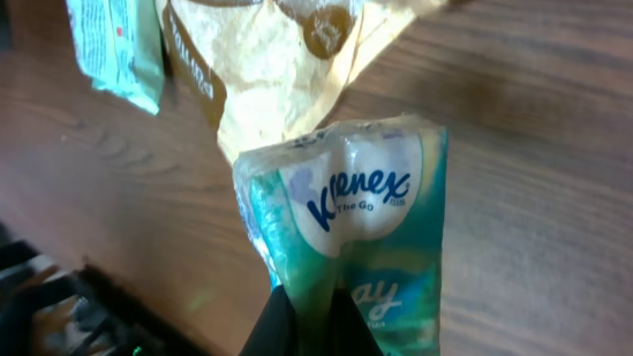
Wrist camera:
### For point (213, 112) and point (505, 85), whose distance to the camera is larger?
point (213, 112)

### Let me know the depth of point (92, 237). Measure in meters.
0.434 m

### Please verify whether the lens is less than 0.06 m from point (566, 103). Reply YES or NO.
NO

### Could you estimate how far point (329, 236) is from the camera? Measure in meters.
0.082 m

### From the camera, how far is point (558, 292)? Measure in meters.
0.163 m

